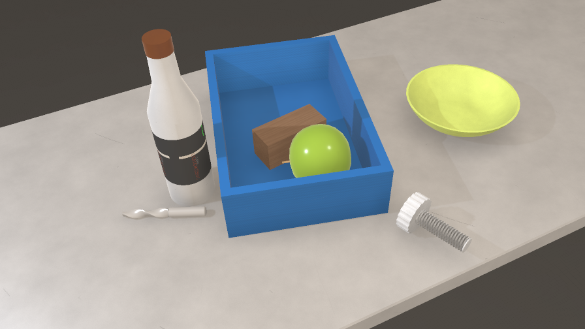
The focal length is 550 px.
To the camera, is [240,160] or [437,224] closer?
[437,224]

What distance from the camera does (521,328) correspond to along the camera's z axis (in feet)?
4.82

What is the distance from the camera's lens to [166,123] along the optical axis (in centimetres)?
60.4

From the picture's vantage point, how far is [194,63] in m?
2.41

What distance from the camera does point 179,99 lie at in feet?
1.96

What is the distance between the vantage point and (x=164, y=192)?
2.367 feet

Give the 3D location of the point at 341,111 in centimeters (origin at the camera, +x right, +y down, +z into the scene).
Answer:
(7.4, -7.9, 81.6)

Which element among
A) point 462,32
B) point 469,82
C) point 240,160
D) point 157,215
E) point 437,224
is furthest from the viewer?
point 462,32

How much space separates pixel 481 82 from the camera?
82.8cm

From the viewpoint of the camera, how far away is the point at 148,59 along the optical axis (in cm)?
56.9

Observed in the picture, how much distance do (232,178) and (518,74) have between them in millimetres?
498

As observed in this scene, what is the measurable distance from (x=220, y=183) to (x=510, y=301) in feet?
3.91

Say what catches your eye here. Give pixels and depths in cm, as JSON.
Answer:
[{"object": "bowl", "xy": [462, 100], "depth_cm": 83.1}, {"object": "bolt", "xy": [421, 218], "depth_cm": 63.6}, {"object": "block", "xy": [282, 134], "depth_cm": 72.4}]

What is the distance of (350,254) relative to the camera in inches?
25.24

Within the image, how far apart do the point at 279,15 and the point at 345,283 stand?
88.42 inches

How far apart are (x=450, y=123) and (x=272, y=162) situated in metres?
0.27

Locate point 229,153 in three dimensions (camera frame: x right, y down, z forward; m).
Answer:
(-0.088, -0.016, 0.767)
